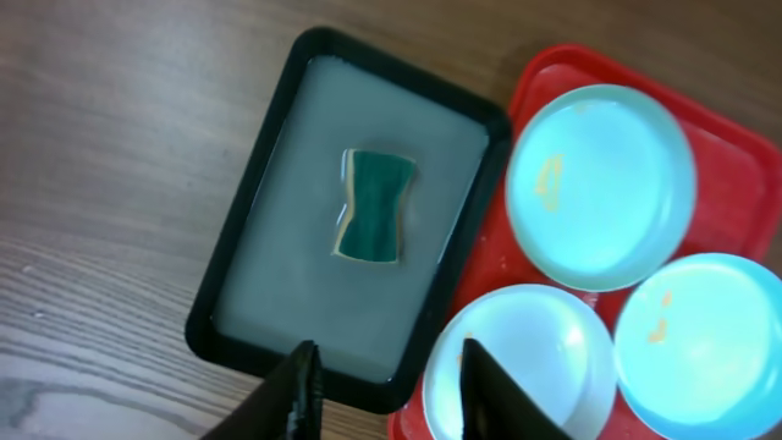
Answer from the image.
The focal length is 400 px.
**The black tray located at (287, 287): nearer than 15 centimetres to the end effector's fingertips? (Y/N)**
N

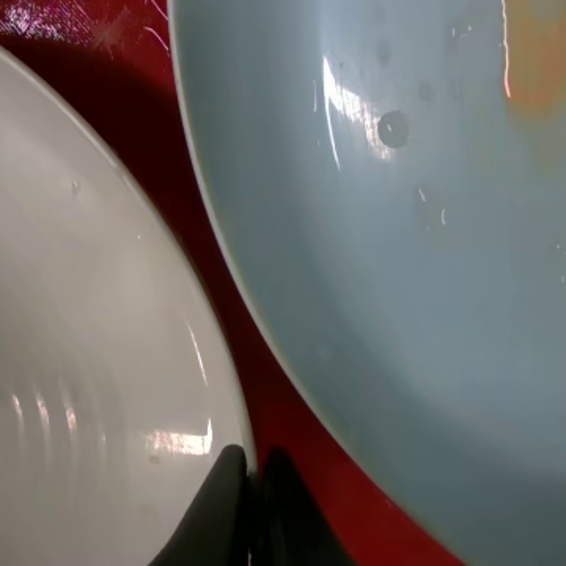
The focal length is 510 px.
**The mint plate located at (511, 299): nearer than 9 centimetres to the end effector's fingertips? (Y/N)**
Y

